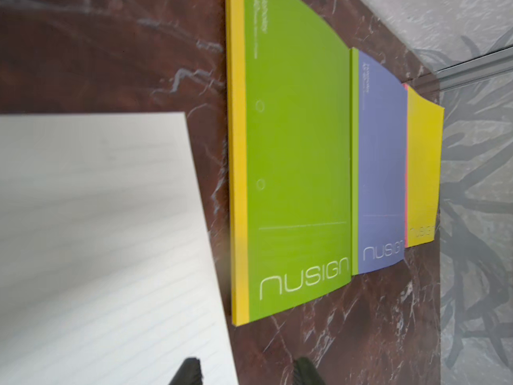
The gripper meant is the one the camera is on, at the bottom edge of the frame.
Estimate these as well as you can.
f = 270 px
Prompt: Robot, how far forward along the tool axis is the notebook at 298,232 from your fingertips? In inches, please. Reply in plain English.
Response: The fingertips would draw level with the notebook at 298,232 after a forward move of 4.6 inches.

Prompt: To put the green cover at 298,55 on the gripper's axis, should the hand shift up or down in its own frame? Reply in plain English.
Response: In the gripper's frame, the vertical direction toward the green cover at 298,55 is up.

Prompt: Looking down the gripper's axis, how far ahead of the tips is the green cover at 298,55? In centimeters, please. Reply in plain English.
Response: For the fingertips to be even with the green cover at 298,55, the arm must advance 17.2 centimeters.

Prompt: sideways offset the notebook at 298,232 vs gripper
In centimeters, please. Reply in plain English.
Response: The off-center distance of the notebook at 298,232 from the gripper centerline is 3.9 centimeters right.

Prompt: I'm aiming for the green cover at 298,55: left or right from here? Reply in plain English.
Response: To grasp the green cover at 298,55, the jaws have to slide right.

